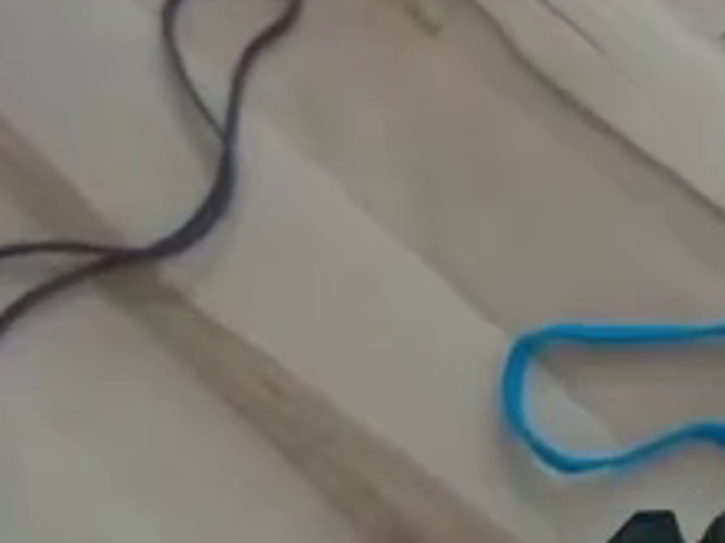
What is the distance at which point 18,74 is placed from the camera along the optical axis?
29.8 centimetres

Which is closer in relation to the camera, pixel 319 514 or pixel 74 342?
pixel 319 514

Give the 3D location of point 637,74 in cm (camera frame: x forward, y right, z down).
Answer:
(26.1, 6.7, -4.8)

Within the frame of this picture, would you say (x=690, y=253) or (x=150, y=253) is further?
(x=150, y=253)

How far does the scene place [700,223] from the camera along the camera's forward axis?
243 millimetres

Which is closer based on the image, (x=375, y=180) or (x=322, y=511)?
(x=322, y=511)

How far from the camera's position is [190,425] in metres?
0.254

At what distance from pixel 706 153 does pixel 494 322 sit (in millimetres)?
65

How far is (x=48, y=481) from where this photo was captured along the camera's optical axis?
25.7 centimetres

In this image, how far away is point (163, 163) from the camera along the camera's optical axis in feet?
0.917

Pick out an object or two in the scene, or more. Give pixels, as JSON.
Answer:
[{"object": "small blue rubber band", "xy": [670, 402]}]

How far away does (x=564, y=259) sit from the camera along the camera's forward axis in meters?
0.248

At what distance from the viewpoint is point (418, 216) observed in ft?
0.852

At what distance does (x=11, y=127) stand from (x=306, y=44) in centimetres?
7.5

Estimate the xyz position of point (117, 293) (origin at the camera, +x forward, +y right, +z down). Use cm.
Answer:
(27.0, -5.5, 0.6)

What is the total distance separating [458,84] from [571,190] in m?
0.040

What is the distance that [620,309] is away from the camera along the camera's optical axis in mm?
240

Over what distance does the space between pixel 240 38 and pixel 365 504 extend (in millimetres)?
123
